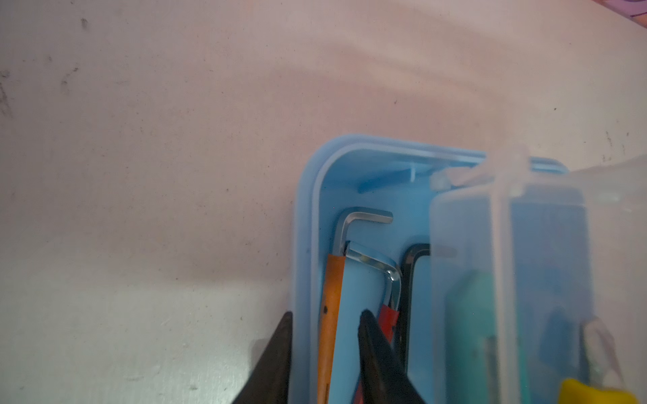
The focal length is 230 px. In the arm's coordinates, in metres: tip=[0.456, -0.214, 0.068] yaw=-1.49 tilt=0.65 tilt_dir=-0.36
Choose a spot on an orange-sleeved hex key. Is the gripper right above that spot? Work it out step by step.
Orange-sleeved hex key: at (331, 297)
Going straight down, the gripper lands at: (297, 293)
Error right in the picture ~ 0.019 m
Error up in the picture ~ -0.001 m
Picture right, in the arm's axes = (cos(yaw), sin(yaw)) = (cos(-1.49), sin(-1.49)) = (0.081, -0.997)
Picture up, in the arm's axes = (-sin(yaw), cos(yaw)) = (0.997, 0.081)
Move = error right * picture right + error up * picture up = 0.019 * (0.081, -0.997) + (-0.001) * (0.997, 0.081) = (0.001, -0.019) m
New position = tip + move = (0.456, -0.214) + (0.001, -0.019) = (0.457, -0.233) m
Distance to move = sqrt(0.001**2 + (-0.019)**2) = 0.019 m
Lined up (within 0.02 m)? 0.019 < 0.02, so yes
